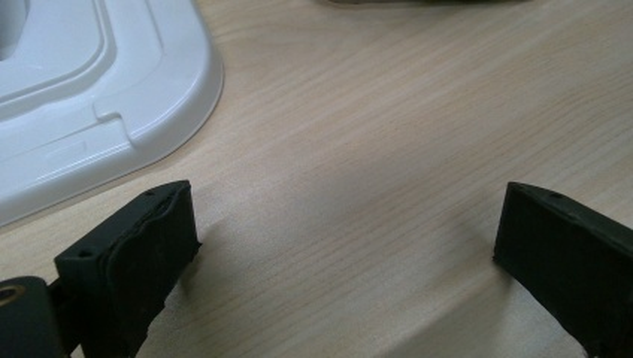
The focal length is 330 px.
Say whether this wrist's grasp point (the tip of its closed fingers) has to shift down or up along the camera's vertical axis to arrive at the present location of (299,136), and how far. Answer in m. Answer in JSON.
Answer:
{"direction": "up", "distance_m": 0.023}

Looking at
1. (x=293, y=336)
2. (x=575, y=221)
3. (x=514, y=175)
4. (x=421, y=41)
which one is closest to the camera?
(x=575, y=221)

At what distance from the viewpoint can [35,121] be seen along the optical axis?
0.364 ft

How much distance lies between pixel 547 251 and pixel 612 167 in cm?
6.9

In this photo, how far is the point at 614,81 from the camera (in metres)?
0.129

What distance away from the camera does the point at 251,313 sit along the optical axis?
0.091 meters

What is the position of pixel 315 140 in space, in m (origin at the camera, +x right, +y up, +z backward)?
(0.000, 0.014, -0.117)

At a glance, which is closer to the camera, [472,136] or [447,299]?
[447,299]

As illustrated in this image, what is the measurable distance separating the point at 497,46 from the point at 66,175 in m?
0.169

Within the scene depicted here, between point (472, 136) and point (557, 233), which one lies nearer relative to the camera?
point (557, 233)

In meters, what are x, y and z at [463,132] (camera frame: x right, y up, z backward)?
(0.054, 0.017, -0.119)

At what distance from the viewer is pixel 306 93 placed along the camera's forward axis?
126 millimetres

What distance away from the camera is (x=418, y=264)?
0.321ft

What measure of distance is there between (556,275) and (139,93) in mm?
130

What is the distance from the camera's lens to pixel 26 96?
0.112m

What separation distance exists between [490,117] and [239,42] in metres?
0.106

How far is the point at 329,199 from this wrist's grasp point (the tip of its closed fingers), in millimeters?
9

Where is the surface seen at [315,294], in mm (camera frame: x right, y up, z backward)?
(0, -34, -94)

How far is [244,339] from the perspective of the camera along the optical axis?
0.089 m

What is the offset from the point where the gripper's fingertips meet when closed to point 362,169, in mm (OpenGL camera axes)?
(6, 11, 2)

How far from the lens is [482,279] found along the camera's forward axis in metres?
0.096

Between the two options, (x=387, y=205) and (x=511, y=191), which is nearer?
(x=511, y=191)

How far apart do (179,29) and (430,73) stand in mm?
101

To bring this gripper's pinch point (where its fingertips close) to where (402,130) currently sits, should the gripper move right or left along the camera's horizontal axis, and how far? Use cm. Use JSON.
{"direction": "right", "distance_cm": 2.2}

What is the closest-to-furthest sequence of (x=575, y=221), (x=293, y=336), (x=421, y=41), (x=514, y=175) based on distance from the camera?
(x=575, y=221) → (x=293, y=336) → (x=514, y=175) → (x=421, y=41)

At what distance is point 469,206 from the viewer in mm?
106
